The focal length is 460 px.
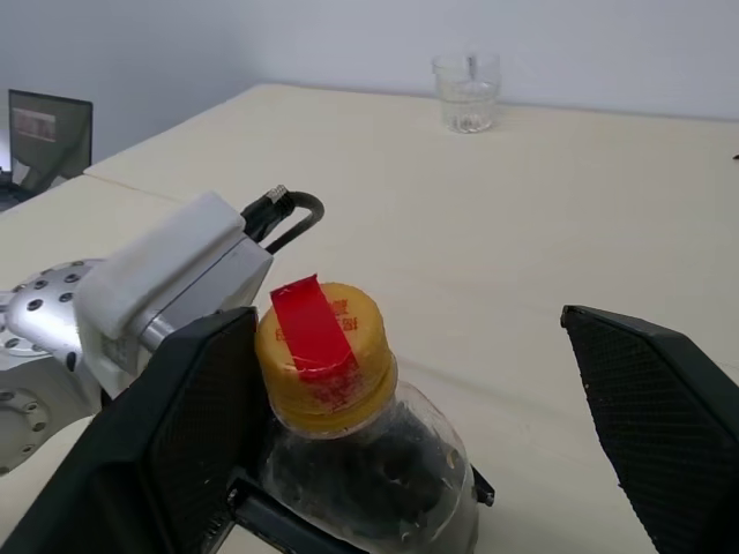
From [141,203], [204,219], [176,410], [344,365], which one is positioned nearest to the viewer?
[176,410]

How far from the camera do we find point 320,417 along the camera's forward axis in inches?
3.60

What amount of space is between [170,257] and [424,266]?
300mm

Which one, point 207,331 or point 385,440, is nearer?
point 207,331

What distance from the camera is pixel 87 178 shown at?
655 mm

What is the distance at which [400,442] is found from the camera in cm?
11.5

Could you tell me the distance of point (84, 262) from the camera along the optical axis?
0.205 meters

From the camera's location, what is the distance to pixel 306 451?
0.361 ft

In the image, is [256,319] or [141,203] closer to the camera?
[256,319]

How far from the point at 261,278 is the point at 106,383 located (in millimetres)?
55

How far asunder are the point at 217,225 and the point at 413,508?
3.51 inches

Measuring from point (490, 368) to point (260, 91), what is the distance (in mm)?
726

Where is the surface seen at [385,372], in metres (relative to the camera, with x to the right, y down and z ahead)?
(0.005, 0.020, 0.096)

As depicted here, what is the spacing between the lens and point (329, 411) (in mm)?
90

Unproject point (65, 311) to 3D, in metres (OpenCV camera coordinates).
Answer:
(-0.117, 0.013, 0.177)

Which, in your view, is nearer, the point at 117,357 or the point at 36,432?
the point at 117,357

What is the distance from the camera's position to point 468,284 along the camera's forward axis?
0.367 metres

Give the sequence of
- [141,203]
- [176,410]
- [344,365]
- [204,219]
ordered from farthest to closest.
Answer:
[141,203]
[204,219]
[344,365]
[176,410]

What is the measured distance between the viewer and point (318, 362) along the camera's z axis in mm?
86

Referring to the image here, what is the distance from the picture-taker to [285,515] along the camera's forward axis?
113 millimetres

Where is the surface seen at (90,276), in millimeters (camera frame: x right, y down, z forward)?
(-61, 0, 101)

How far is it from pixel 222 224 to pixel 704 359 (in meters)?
0.107

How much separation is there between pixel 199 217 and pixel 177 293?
2.2 cm
